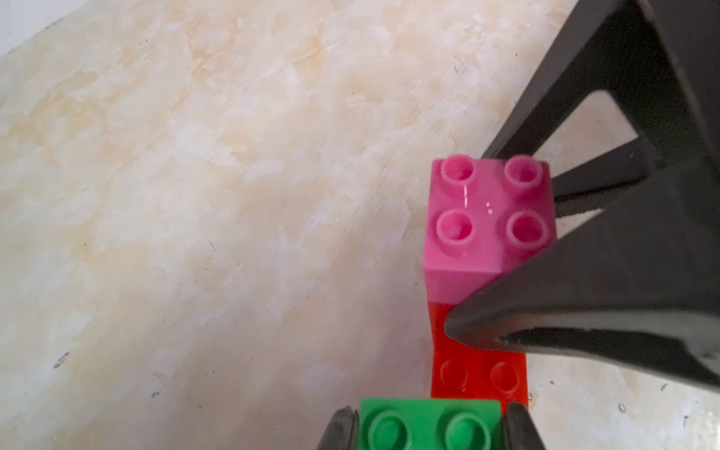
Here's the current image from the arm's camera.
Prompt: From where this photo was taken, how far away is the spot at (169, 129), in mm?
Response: Approximately 318 mm.

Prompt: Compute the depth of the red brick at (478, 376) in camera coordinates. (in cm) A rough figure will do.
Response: 12 cm, roughly.

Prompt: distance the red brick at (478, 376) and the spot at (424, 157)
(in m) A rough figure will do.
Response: They're about 0.16 m apart.

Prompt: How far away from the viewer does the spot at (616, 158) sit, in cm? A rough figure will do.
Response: It's roughly 11 cm from the lens.

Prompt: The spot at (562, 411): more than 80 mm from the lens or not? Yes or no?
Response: Yes.

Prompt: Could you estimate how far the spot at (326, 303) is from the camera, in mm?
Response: Roughly 223 mm from the viewpoint.

